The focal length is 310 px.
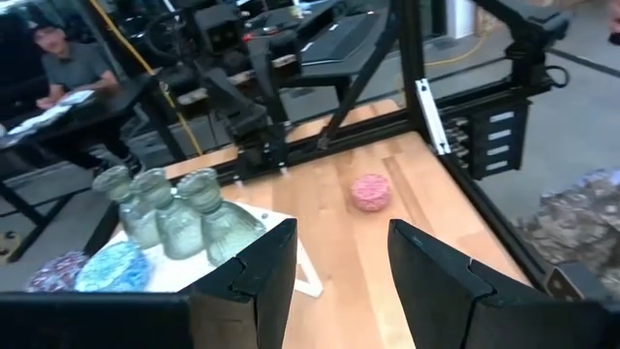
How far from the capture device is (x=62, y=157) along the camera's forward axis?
2.434 metres

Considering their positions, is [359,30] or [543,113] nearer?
[359,30]

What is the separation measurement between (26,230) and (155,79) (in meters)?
1.758

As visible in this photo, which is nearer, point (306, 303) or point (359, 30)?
point (306, 303)

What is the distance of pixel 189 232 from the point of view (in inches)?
13.55

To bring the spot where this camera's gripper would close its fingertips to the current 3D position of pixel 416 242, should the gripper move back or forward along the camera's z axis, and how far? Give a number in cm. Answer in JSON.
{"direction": "back", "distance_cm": 2.5}

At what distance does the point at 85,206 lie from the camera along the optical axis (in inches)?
106.63

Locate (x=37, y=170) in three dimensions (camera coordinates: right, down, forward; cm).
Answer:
(-306.0, -8.5, 344.4)

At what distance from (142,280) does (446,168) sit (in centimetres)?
50.6

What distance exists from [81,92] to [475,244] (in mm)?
2590

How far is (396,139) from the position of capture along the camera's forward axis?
2.245 ft

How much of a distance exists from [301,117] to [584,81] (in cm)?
199.0

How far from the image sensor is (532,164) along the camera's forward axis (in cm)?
162.3

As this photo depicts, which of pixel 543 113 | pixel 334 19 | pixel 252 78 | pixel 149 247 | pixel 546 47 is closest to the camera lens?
pixel 149 247

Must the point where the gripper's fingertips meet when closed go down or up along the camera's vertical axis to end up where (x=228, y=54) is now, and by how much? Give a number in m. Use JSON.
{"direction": "up", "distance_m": 0.182}

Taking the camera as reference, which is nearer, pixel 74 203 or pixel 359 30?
pixel 359 30

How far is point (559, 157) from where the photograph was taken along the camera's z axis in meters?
1.606

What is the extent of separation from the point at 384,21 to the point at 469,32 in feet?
8.798

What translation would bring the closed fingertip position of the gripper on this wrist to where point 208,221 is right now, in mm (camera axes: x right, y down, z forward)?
(-112, 24, 198)

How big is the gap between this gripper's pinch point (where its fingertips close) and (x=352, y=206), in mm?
459

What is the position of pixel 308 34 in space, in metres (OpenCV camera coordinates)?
(-0.016, -0.547, 1.192)

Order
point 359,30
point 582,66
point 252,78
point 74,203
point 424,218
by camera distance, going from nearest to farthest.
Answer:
point 252,78
point 424,218
point 359,30
point 582,66
point 74,203

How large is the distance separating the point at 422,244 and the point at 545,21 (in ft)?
2.279

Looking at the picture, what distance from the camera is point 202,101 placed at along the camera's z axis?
0.427 meters

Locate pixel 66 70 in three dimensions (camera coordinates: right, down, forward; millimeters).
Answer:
(-1757, -766, 2211)

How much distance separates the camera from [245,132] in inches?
25.61

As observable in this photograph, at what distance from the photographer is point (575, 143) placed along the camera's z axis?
5.400 feet
